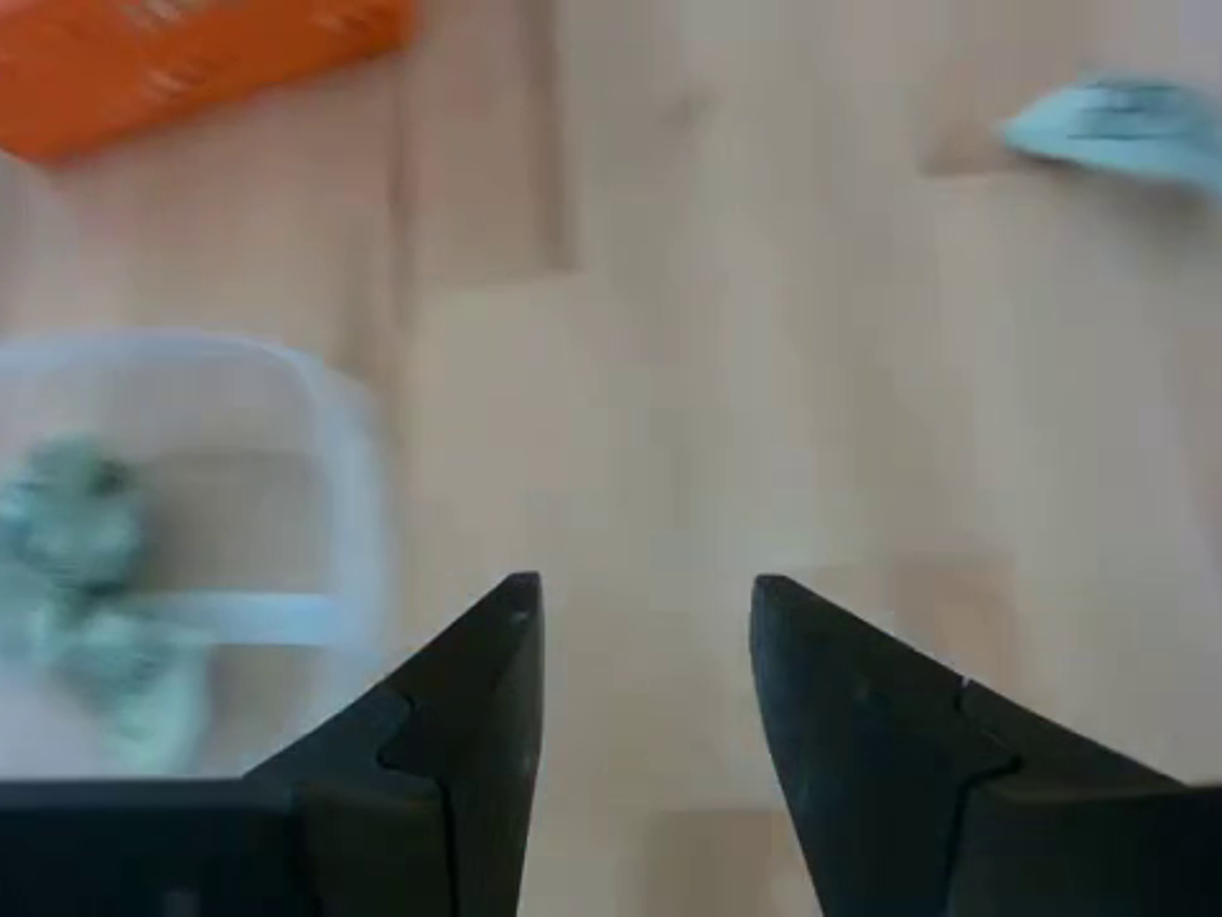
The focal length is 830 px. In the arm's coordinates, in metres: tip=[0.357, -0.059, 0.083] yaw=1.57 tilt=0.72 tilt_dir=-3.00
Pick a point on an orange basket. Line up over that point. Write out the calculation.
Orange basket: pixel (49, 75)
Spot straight below the gripper: (664, 678)
Gap right in the picture ≈ -0.152 m
Gap up in the picture ≈ 0.149 m
Picture right, in the arm's axes = (cos(yaw), sin(yaw)) = (cos(1.57), sin(1.57)) = (0.001, 1.000)
Picture up, in the arm's axes = (-sin(yaw), cos(yaw)) = (-1.000, 0.001)
Move = gap right * picture right + gap up * picture up = -0.152 * (0.001, 1.000) + 0.149 * (-1.000, 0.001) = (-0.149, -0.152) m
New position = tip + move = (0.357, -0.059) + (-0.149, -0.152) = (0.208, -0.211) m
Length of the move = sqrt((-0.149)^2 + (-0.152)^2) = 0.213 m
Lined up before moving (within 0.02 m)? 0.213 >= 0.02, so no
